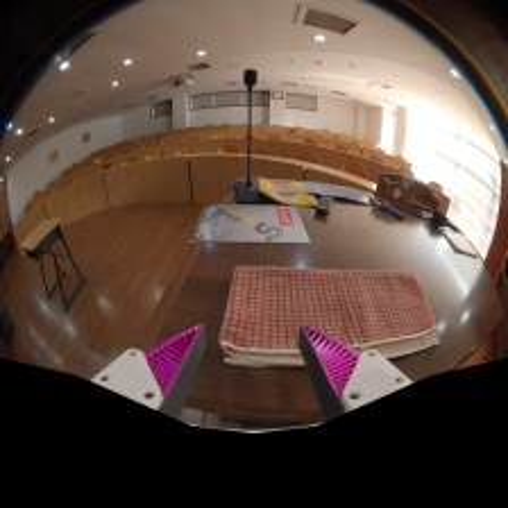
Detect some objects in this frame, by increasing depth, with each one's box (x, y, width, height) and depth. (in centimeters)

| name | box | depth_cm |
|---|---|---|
| red checkered towel | [220, 265, 220, 102] | 28.1 |
| white printed paper | [190, 204, 121, 39] | 51.6 |
| small black device | [315, 195, 18, 20] | 61.1 |
| black gooseneck microphone | [234, 68, 31, 136] | 65.2 |
| yellow envelope | [259, 177, 59, 29] | 71.1 |

